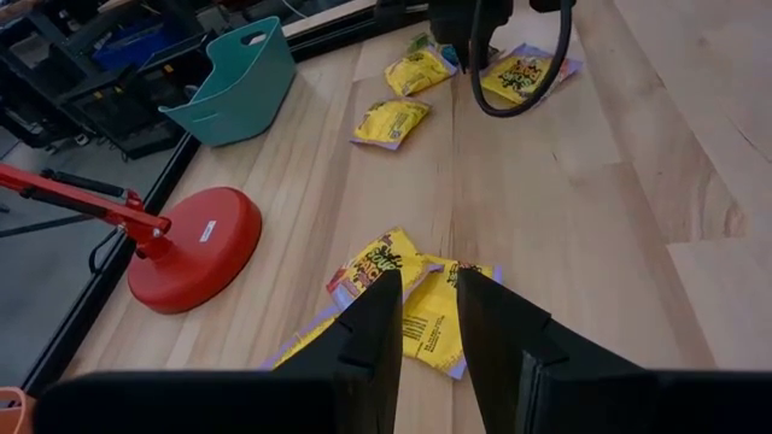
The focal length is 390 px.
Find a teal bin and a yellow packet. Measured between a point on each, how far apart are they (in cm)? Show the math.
Teal bin: pixel (229, 112), depth ≈ 50.0 cm
Yellow packet: pixel (422, 68), depth ≈ 47.5 cm
Offset across the image ≈ 25.0 cm
Depth offset = 50.0 − 47.5 = 2.5 cm
Distance = √(offset across the image² + depth offset²) = √(25.0² + 2.5²) = 25.1 cm
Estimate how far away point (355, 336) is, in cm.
6.7
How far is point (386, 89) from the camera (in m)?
0.49
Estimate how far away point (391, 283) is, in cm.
9.4
